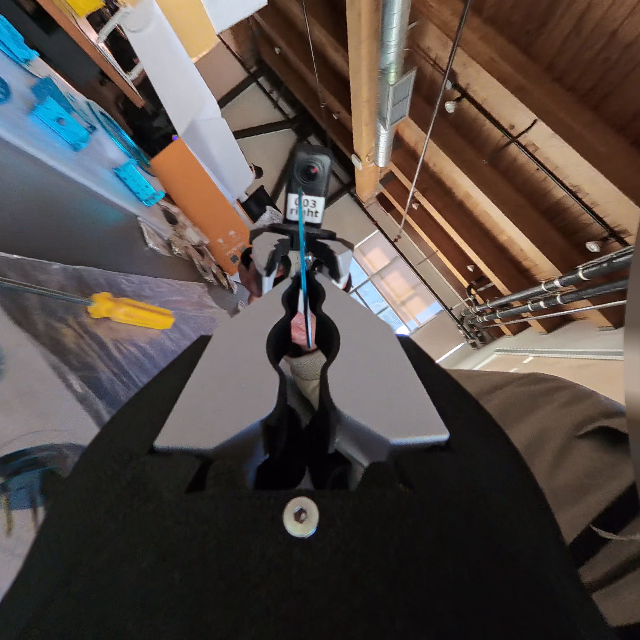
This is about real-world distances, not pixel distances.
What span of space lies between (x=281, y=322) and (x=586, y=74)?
11.491 ft

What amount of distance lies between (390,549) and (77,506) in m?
0.05

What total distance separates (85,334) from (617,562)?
1.284 feet

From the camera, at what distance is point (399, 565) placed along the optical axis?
47 mm

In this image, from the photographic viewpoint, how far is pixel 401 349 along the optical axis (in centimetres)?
9.1

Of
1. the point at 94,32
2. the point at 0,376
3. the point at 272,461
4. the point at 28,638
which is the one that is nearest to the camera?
the point at 28,638

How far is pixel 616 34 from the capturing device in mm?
1994

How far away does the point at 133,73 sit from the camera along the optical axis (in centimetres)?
101.2

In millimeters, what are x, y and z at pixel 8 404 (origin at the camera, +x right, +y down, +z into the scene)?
(-126, 34, 119)

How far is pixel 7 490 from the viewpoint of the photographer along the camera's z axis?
0.10 meters

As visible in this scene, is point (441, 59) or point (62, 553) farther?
point (441, 59)

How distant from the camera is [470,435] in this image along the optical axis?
0.228 ft

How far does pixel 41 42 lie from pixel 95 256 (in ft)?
3.83

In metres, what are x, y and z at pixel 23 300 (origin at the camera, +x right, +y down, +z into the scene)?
(-0.155, -0.011, 0.152)

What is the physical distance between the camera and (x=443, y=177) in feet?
15.33

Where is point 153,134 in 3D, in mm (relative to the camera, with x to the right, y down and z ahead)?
(-1614, -1804, 2789)

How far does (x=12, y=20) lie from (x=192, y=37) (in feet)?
1.73

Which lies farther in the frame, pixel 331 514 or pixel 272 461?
pixel 272 461

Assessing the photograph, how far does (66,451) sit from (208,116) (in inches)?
41.29

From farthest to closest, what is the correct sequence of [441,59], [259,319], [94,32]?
[441,59], [94,32], [259,319]

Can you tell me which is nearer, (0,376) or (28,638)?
(28,638)

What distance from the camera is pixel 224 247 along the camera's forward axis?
1.825ft

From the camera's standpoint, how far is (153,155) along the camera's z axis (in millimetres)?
2941
